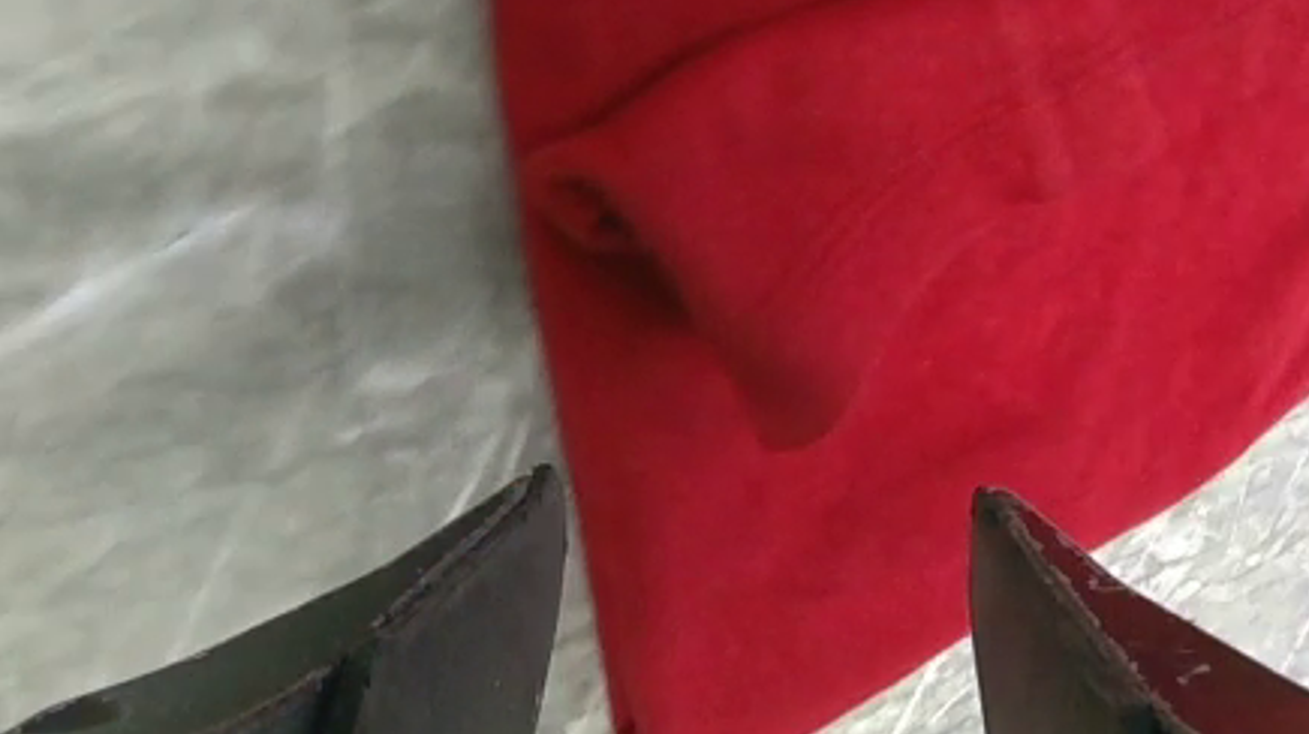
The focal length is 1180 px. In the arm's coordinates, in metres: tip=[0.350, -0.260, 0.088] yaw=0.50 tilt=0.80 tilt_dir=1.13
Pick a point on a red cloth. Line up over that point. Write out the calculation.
Red cloth: pixel (973, 1)
Where the gripper would land: (503, 328)
Offset right in the picture ≈ 0.081 m
Offset up in the picture ≈ 0.050 m
Picture right, in the arm's axes = (cos(yaw), sin(yaw)) = (cos(0.50), sin(0.50)) = (0.878, 0.479)
Picture up, in the arm's axes = (-sin(yaw), cos(yaw)) = (-0.479, 0.878)
Move = offset right × picture right + offset up × picture up = 0.081 × (0.878, 0.479) + 0.050 × (-0.479, 0.878) = (0.047, 0.083) m
Goal = tip + move = (0.350, -0.260) + (0.047, 0.083) = (0.397, -0.177) m
Length of the move = √(0.047² + 0.083²) = 0.095 m
Lined up before the move (within 0.02 m)? 0.095 ≥ 0.02, so no
